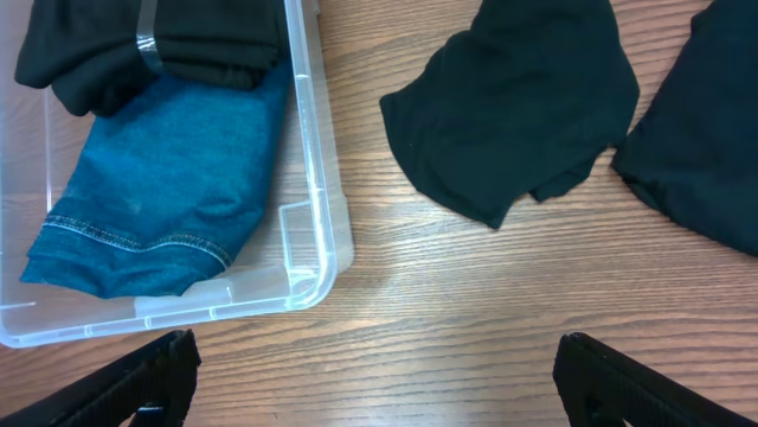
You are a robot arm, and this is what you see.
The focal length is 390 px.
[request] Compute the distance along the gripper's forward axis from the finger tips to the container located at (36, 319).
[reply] ~0.166 metres
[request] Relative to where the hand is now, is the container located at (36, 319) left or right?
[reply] left
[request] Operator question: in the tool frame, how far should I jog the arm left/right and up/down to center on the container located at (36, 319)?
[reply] 0.271 metres left, 0.132 metres down
